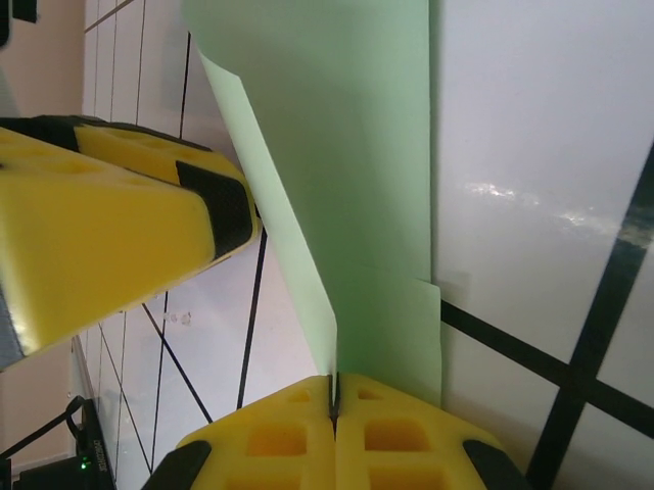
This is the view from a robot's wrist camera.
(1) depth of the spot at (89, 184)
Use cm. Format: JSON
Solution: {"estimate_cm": 7.4}
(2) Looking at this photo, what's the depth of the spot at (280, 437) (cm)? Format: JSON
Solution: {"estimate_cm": 7.1}
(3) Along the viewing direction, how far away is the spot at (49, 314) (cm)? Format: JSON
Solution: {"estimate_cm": 7.3}
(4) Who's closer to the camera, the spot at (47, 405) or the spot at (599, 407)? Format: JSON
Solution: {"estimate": "spot at (599, 407)"}
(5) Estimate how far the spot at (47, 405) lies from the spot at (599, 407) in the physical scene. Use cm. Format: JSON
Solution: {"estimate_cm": 82.6}
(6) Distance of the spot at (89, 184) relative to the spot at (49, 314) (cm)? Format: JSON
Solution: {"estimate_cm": 2.5}
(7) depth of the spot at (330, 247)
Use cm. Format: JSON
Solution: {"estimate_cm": 10.2}
